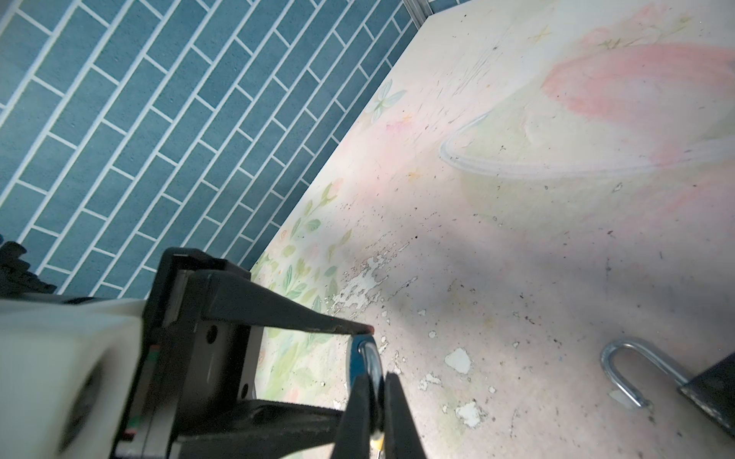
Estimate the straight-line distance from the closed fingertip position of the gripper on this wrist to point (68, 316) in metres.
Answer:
0.083

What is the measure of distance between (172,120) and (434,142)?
0.486 meters

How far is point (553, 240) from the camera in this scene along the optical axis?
20.9 centimetres

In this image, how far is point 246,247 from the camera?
64.4cm

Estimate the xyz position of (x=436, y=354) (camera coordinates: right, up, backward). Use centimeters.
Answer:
(5.6, -9.5, -23.1)

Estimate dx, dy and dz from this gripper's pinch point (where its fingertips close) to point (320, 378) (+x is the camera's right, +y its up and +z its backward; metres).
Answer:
(-0.063, -0.103, -0.214)

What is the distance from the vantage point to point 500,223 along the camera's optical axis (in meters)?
0.245

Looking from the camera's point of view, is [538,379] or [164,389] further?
[538,379]

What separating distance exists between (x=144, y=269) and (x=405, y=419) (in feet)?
2.298

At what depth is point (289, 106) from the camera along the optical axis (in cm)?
56.9

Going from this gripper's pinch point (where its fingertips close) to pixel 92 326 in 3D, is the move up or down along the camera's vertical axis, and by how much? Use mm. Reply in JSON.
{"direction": "up", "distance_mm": 34}

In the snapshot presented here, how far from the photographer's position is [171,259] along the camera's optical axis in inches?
4.77

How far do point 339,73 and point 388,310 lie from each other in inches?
21.13

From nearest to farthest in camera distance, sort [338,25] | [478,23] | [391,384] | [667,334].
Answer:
[391,384]
[667,334]
[478,23]
[338,25]

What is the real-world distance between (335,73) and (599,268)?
23.80 inches

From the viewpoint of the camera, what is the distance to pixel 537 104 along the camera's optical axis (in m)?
0.278

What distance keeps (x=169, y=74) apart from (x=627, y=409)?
27.52 inches

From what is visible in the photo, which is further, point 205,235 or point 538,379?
point 205,235

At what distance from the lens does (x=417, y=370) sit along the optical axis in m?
0.235

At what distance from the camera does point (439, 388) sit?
21.6 cm

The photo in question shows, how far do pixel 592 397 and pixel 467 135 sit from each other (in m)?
0.273

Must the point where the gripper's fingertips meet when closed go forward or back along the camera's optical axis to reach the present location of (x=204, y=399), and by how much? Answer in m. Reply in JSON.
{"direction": "forward", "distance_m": 0.021}

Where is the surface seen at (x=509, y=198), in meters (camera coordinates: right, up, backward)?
(0.131, 0.038, -0.251)

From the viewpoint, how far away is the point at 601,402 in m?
0.153

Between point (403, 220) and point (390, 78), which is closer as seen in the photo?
point (403, 220)

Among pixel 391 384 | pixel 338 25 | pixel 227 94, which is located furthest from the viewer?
pixel 338 25

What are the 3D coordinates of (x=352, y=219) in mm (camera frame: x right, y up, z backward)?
(-34, 30, -414)
